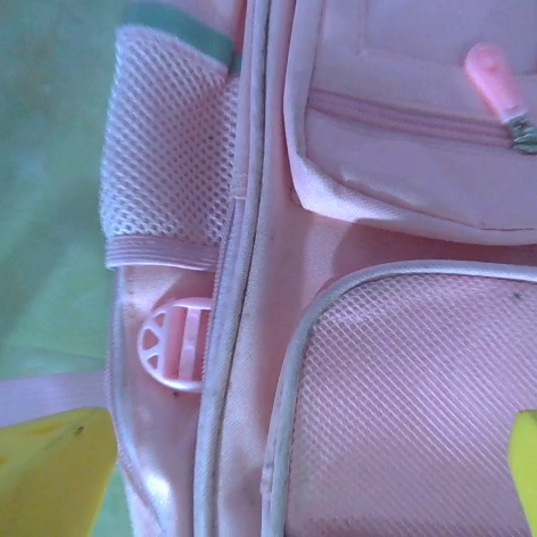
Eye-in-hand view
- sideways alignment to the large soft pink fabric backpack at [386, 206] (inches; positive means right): 0.9
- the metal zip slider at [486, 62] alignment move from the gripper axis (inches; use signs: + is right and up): 2.4, 2.3
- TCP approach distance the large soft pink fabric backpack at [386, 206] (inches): 2.6
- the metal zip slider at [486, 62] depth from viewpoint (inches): 6.1
